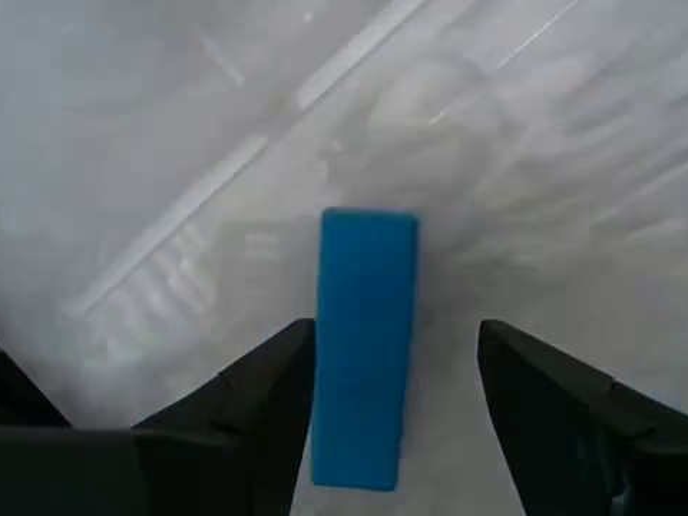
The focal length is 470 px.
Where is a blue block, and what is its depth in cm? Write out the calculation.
Location: (367, 274)
Edge pixels: (355, 487), (370, 211)
Apparent size = sqrt((370 - 355)^2 + (487 - 211)^2) = 276 px
Real size ≈ 7.1 cm
Distance = focal length * real size / apparent size = 470 * 7.1 / 276 = 12.1 cm
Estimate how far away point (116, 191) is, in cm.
13.3
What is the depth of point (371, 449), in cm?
11.8
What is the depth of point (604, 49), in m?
0.117
